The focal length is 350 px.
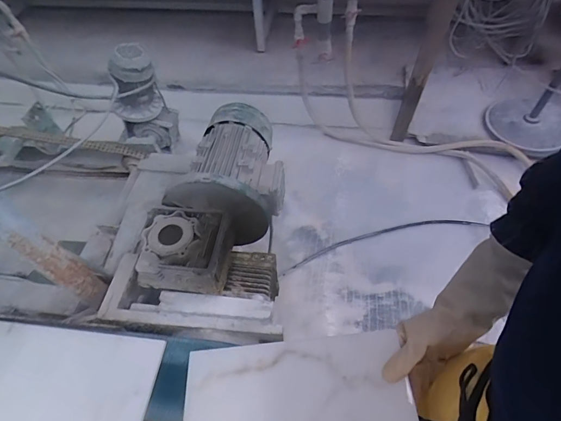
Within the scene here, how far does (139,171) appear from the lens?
1101mm

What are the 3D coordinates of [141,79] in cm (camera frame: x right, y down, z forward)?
(-47.4, -44.4, 117.4)

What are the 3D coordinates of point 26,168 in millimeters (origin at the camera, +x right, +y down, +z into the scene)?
(-1081, -177, 1472)

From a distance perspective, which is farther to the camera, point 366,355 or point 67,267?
point 67,267

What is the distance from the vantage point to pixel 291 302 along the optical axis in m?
1.32

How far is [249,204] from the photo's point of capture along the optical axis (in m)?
0.59

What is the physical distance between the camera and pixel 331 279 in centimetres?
137.7

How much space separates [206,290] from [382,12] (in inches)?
89.09

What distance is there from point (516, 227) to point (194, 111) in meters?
1.97

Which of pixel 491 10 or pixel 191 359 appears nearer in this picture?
pixel 191 359

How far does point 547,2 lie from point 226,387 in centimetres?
155.9

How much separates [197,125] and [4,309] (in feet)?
4.36

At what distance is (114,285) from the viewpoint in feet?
2.07

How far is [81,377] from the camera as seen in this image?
514 millimetres

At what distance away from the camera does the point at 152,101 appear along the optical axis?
52.82 inches

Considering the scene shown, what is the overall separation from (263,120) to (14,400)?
2.024ft

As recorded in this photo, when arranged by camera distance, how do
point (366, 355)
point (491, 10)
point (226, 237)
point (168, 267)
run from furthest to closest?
point (491, 10)
point (226, 237)
point (168, 267)
point (366, 355)

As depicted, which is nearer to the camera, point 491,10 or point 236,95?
point 491,10

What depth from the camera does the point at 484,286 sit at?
16.80 inches

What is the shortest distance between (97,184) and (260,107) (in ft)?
3.35

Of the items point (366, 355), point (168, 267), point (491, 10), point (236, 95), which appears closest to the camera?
point (366, 355)

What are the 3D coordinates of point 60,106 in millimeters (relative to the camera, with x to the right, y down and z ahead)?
(-1180, -559, 1853)

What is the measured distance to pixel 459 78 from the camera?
1.64 meters
